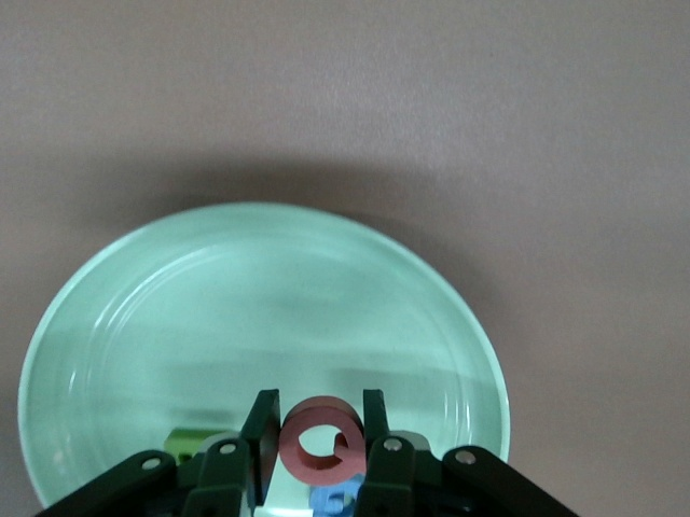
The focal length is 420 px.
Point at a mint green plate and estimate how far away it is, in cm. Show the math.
Location: (219, 304)
Edge pixels: (24, 366), (475, 320)
Span in pixels = sqrt((475 - 24)^2 + (366 - 320)^2) = 453 px
Real span ≈ 17.8 cm
Depth = focal length * real span / span in pixels = 420 * 17.8 / 453 = 16.5 cm
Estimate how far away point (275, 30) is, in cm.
15.6
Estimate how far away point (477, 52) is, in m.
0.158
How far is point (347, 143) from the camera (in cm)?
16.5
